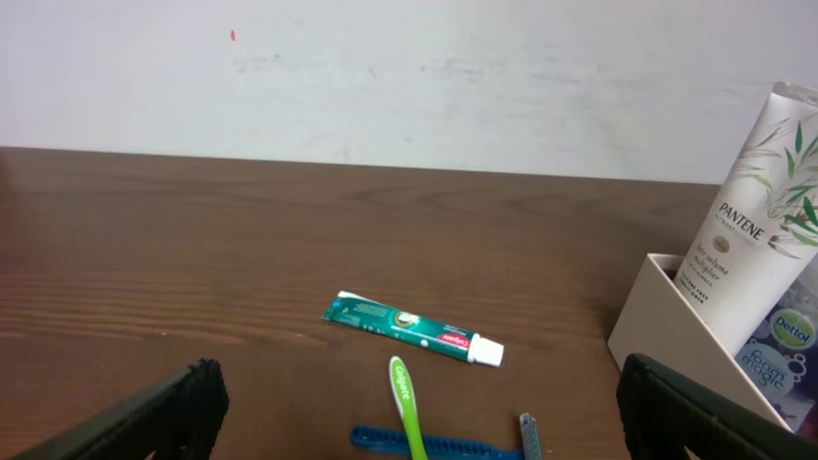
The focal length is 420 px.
[request] How far must the end effector move forward until its tips are level with the green toothbrush?
[reply] 13.7 cm.
[request] How far must the end effector move forward until its tips are level with the toothpaste at pixel (x=355, y=312)?
[reply] 20.1 cm.
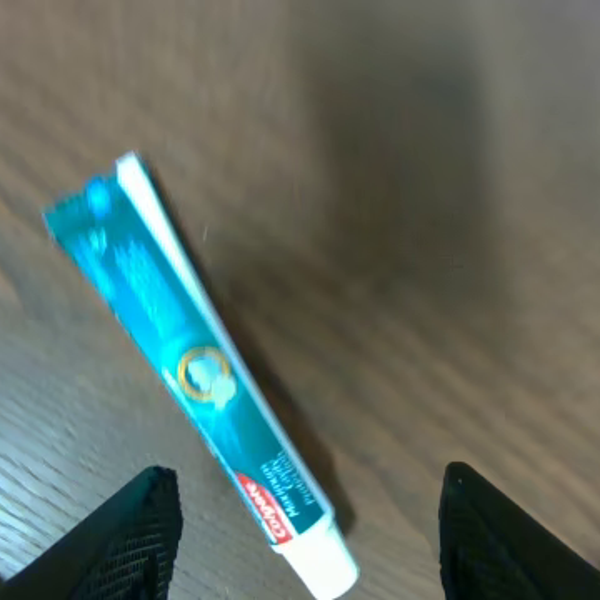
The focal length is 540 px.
[request] How far must the end effector move forward until its tips are level with the small toothpaste?
[reply] 8.6 cm.
